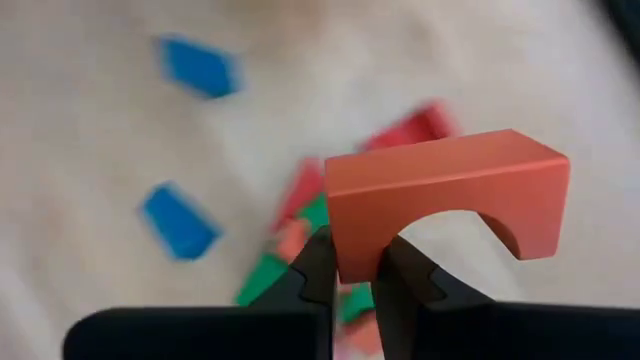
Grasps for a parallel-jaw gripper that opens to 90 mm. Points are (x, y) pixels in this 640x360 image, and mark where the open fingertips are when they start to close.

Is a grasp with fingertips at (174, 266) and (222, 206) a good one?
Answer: Yes

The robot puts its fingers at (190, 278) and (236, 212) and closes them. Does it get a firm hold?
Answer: No

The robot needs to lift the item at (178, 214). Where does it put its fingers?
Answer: [[160, 248], [201, 194]]

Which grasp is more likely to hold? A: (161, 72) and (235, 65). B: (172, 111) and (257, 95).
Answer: A

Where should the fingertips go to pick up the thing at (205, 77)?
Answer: [[162, 71], [235, 66]]

